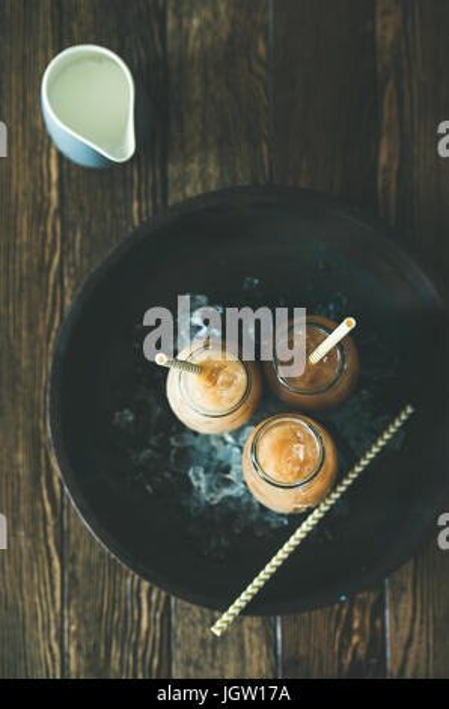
### How far off is the iced tea drink located at [318, 374] from whoever took this picture?
About 67.7 centimetres from the camera.

### So how far away from us is the milky brown drink located at [290, 462] in this picture?
66.0 centimetres, roughly.

### The glass jar rim located at [187, 374] is how far from the camera?
67.5 centimetres or so.

### Quick one: depth of the jar lip located at [297, 421]?
It's 67.0 centimetres away.

### How far is the paper straw located at [308, 525] from me, looking through this camera?
Approximately 66.4 centimetres.

